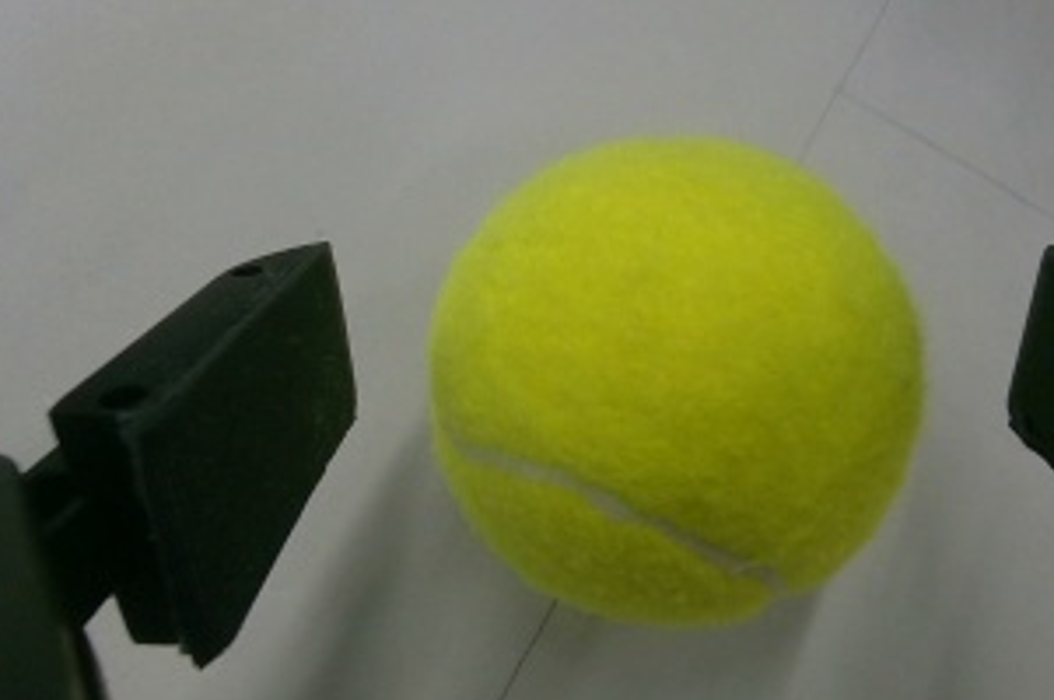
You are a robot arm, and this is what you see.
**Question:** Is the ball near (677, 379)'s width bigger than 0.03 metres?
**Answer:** yes

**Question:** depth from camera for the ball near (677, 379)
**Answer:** About 7.6 centimetres from the camera.

